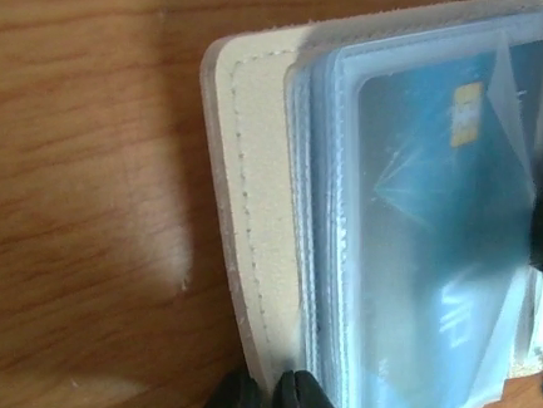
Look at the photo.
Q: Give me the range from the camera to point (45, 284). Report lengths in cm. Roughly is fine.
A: 7 cm
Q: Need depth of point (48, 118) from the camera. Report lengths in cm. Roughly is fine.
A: 6 cm
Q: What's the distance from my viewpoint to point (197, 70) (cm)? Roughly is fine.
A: 7 cm
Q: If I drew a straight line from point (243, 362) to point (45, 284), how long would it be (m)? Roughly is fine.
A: 0.04 m
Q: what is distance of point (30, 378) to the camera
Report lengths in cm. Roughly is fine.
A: 7 cm
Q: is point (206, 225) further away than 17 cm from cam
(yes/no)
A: no
